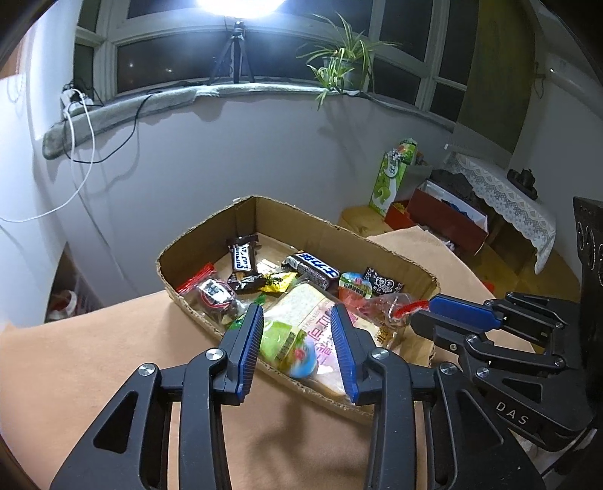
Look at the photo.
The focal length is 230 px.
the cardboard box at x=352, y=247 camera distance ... 26.5 cm.
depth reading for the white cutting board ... Not found.
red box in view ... True.
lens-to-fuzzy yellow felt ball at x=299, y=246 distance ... No fuzzy yellow felt ball in this image.
